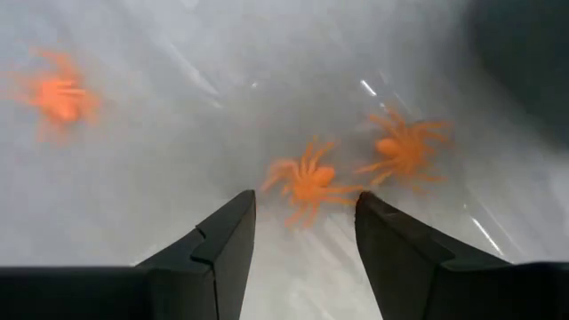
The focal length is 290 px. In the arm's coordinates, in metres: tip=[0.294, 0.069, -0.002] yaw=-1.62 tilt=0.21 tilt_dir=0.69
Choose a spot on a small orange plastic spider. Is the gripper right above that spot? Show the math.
Small orange plastic spider: at (308, 186)
Where the gripper would land: (311, 204)
Gap right in the picture ~ -0.001 m
Gap up in the picture ~ 0.008 m
Picture right, in the arm's axes = (cos(yaw), sin(yaw)) = (cos(-1.62), sin(-1.62)) = (-0.049, -0.999)
Picture up, in the arm's axes = (-sin(yaw), cos(yaw)) = (0.999, -0.049)
Move = gap right * picture right + gap up * picture up = -0.001 * (-0.049, -0.999) + 0.008 * (0.999, -0.049) = (0.008, 0.001) m
New position = tip + move = (0.294, 0.069) + (0.008, 0.001) = (0.302, 0.070) m
Distance to move = sqrt(0.008**2 + 0.001**2) = 0.008 m
Lined up (within 0.02 m)? 0.008 < 0.02, so yes
